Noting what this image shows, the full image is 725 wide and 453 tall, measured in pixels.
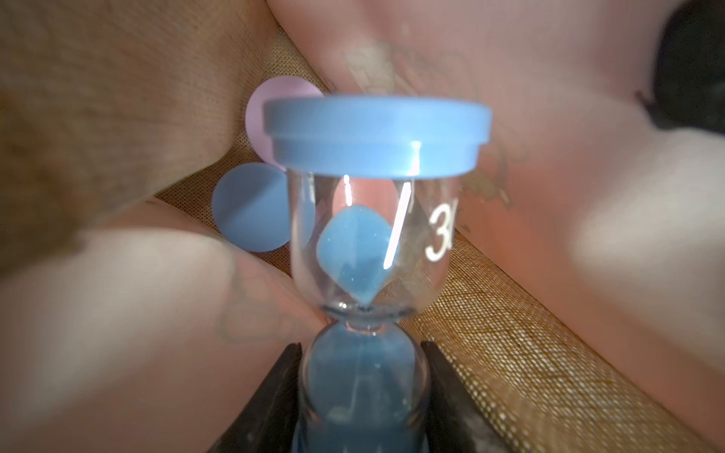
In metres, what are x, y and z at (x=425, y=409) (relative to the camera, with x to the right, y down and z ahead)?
(0.019, 0.055, 0.077)

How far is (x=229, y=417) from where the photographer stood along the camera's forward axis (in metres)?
0.095

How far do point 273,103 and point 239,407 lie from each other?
0.346 ft

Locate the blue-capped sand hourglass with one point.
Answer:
(368, 235)

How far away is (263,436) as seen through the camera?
0.207 ft

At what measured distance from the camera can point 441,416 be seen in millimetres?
75

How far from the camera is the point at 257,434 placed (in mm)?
61

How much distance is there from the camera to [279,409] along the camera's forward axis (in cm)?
7.3

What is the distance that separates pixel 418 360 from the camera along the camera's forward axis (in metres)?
0.084

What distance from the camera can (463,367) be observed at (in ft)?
0.339

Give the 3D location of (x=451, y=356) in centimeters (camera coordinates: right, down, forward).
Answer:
(4.1, 5.9, 11.6)

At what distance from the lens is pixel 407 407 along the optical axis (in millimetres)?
74
